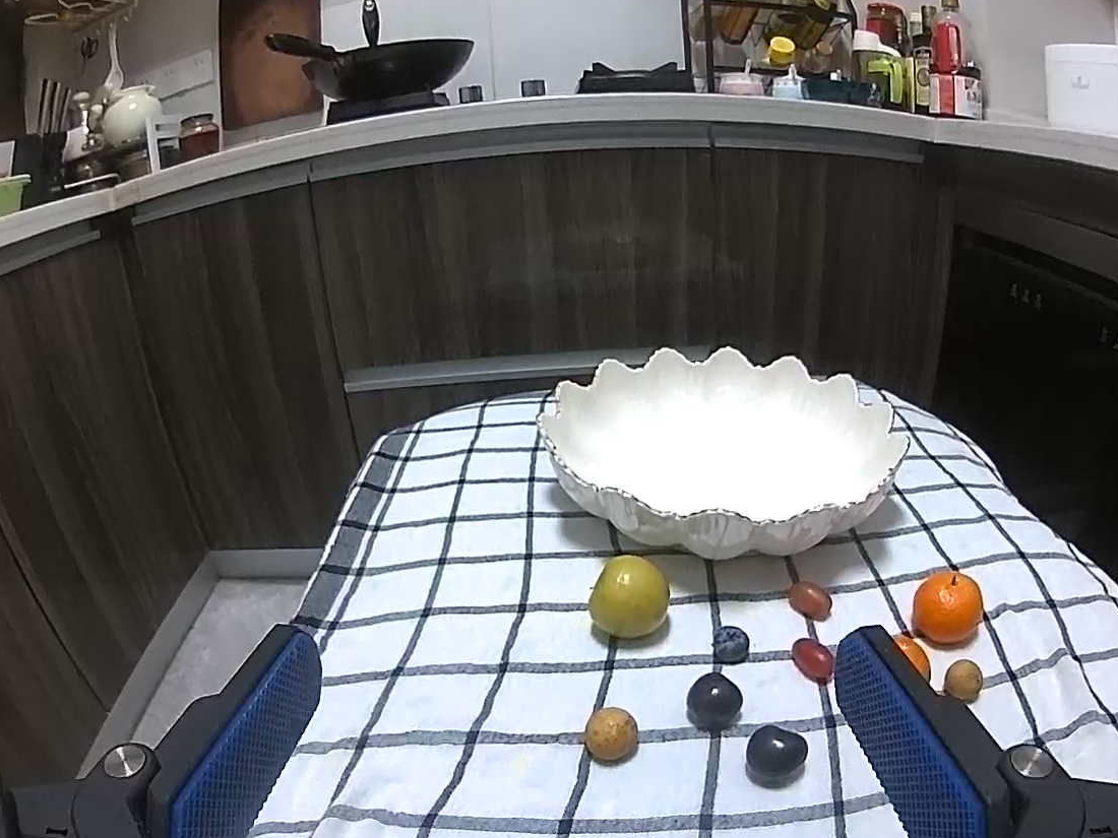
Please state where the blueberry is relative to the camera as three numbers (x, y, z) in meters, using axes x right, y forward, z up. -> (0.087, 0.333, -0.107)
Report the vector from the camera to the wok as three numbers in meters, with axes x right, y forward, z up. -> (-0.313, 0.885, 0.660)
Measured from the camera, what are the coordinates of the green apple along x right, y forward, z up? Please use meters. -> (0.029, 0.339, -0.080)
